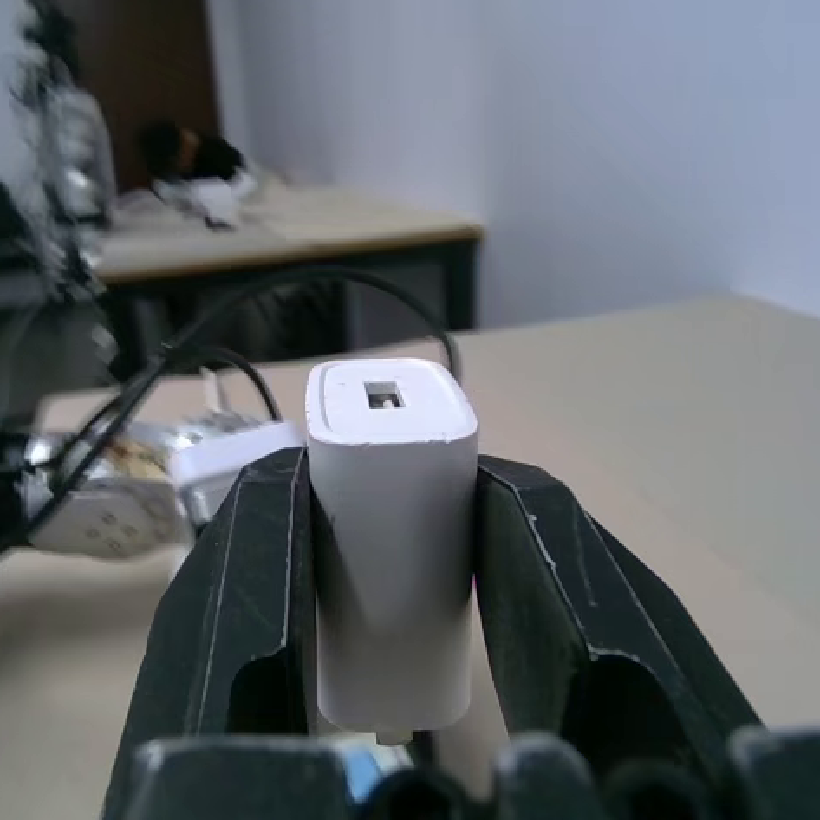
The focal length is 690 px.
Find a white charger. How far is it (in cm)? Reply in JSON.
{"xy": [394, 434], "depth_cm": 8.3}
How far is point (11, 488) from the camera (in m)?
0.30
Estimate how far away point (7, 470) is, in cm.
30.3
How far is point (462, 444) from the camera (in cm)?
8.3
